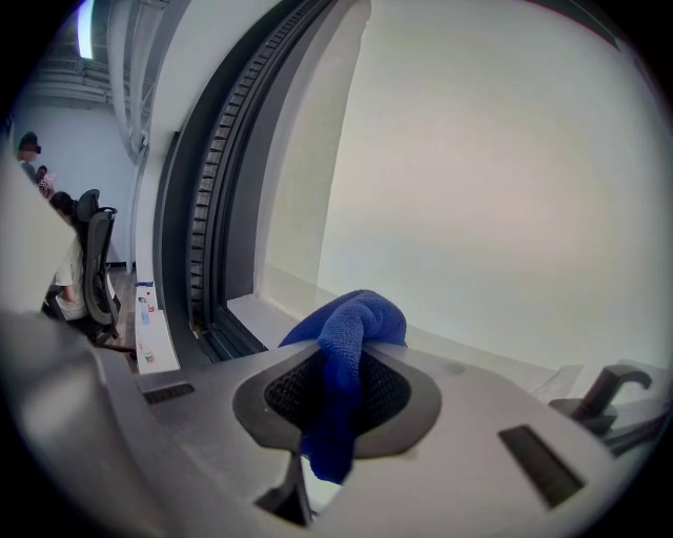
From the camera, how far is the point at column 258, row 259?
18.6 cm
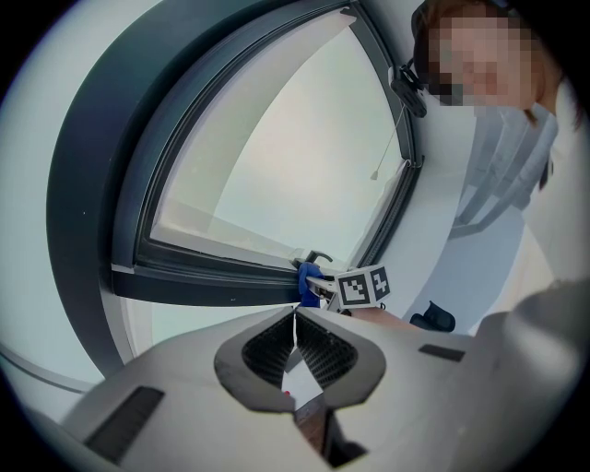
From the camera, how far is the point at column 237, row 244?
28.8 cm
